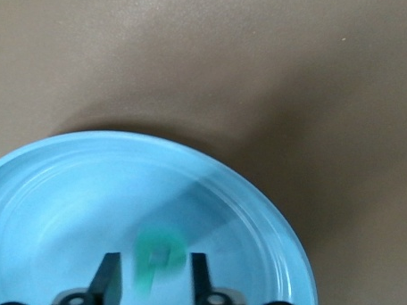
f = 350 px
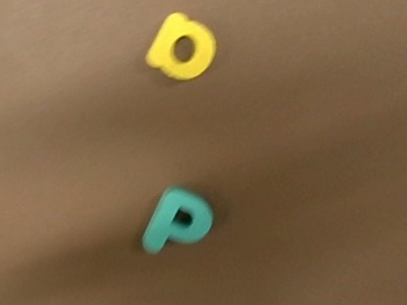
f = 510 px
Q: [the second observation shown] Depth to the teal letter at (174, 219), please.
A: About 9.4 in.
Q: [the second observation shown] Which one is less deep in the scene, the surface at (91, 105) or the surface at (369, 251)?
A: The surface at (91, 105) is closer to the camera.
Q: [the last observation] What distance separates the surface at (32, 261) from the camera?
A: I'd estimate 9.2 in.
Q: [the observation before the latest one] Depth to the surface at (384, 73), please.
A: Approximately 6.5 in.
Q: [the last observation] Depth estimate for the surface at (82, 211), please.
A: 9.2 in or so.
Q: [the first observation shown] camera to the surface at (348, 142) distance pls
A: The camera is 6.9 in from the surface at (348, 142).
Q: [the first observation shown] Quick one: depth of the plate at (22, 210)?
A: Roughly 6.8 in from the viewpoint.
